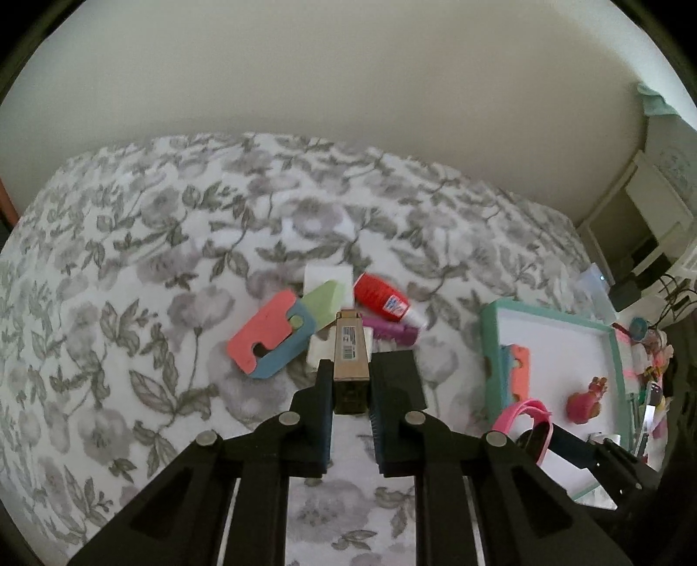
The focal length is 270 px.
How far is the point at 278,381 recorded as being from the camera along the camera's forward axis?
0.678 ft

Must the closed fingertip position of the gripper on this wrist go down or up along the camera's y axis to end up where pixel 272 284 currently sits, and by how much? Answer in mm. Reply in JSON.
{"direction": "up", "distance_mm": 49}

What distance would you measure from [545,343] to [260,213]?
378mm

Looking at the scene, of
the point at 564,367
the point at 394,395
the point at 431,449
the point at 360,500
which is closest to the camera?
the point at 431,449

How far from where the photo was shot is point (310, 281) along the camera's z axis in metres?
0.226

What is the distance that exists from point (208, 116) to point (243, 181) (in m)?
0.220

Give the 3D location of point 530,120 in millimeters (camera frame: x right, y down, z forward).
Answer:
(340, -333, 325)

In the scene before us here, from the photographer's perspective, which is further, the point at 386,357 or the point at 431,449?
the point at 386,357

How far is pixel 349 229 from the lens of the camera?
292mm

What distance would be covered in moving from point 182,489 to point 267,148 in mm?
425

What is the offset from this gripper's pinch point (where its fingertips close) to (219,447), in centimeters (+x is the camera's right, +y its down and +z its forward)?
(-3.6, 0.7, -7.0)

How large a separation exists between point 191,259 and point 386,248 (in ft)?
0.690

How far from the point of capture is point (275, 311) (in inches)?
7.95

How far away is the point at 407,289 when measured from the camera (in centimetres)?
26.5

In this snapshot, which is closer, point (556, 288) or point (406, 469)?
point (406, 469)

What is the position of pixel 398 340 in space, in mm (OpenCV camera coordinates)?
(45, 36, 232)

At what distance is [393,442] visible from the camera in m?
0.069

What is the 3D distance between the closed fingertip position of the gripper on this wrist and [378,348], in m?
0.108

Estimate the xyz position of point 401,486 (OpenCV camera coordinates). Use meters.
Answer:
(0.045, 0.154, 0.178)

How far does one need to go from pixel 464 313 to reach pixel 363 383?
20.5 centimetres

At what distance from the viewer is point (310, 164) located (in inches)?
13.60

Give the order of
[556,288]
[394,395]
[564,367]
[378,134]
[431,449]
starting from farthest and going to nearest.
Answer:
[378,134] > [556,288] > [564,367] > [394,395] > [431,449]

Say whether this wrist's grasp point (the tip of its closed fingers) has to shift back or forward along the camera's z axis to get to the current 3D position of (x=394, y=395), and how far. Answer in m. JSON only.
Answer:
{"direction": "back", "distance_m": 0.040}

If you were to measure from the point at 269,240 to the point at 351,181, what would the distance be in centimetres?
14.9

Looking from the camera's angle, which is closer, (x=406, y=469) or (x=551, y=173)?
(x=406, y=469)

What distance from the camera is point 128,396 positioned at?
16.8 centimetres

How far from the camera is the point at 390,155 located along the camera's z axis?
389 millimetres
